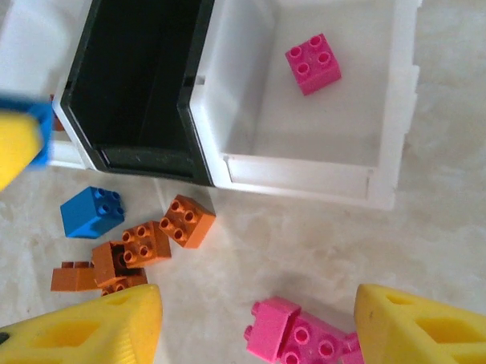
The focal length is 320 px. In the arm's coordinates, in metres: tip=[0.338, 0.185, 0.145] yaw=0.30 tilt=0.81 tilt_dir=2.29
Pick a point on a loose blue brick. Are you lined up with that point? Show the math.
Loose blue brick: pixel (91, 212)
Where the gripper would land if it went straight down: (335, 283)
Offset right in the picture ≈ -0.195 m
Offset up in the picture ≈ 0.057 m
Picture right, in the arm's axes = (cos(yaw), sin(yaw)) = (cos(0.30), sin(0.30)) = (0.955, 0.296)
Picture up, in the arm's axes = (-sin(yaw), cos(yaw)) = (-0.296, 0.955)
Move = offset right × picture right + offset up × picture up = -0.195 × (0.955, 0.296) + 0.057 × (-0.296, 0.955) = (-0.203, -0.003) m
New position = tip + move = (0.338, 0.185) + (-0.203, -0.003) = (0.135, 0.182) m
Distance to move = √((-0.203)² + (-0.003)²) = 0.203 m
Lined up (within 0.02 m)? 0.203 ≥ 0.02, so no
